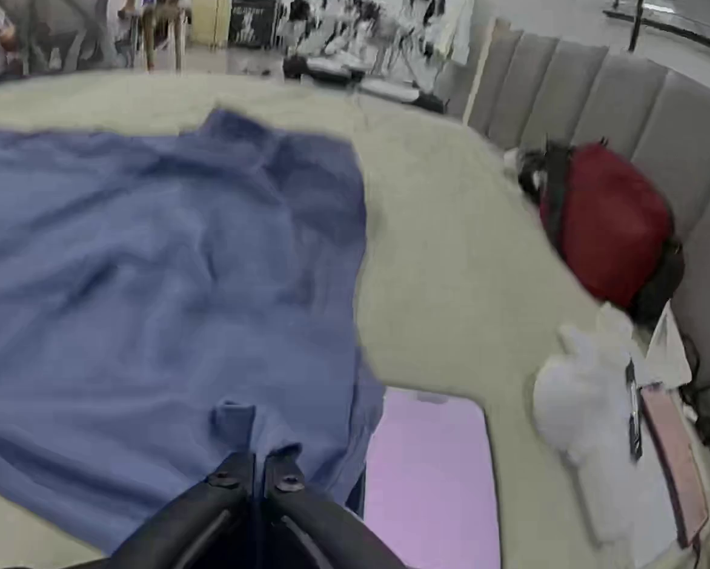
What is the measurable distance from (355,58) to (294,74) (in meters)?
0.70

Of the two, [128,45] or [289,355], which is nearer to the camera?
[289,355]

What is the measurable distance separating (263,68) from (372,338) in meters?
4.83

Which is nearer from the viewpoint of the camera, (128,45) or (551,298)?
(551,298)

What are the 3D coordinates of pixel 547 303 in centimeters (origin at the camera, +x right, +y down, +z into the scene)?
(19.7, 1.5, 32.1)

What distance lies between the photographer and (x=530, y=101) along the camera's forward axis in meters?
0.70

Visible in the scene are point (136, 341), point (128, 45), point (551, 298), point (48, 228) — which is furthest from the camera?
point (128, 45)

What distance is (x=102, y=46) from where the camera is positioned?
94.3cm

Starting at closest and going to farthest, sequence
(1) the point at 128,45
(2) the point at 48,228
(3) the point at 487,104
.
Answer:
1. (2) the point at 48,228
2. (3) the point at 487,104
3. (1) the point at 128,45

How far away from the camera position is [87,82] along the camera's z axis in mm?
641

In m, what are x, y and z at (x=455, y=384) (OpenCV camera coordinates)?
(0.065, 0.060, 0.208)

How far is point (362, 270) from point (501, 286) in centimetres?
14.2

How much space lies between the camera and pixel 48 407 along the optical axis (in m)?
0.10

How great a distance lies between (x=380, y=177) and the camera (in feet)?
1.41

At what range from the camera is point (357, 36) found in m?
3.12

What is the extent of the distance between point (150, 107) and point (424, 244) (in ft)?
1.71

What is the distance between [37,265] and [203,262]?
0.392 ft

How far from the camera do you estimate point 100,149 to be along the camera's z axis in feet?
0.93

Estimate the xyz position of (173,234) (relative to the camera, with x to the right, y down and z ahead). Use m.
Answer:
(-0.126, -0.038, 0.219)

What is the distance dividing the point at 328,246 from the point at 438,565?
0.715 feet

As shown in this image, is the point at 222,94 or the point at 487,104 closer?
the point at 222,94

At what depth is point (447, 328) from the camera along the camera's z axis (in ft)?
0.81

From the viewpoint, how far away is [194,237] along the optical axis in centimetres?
22.1
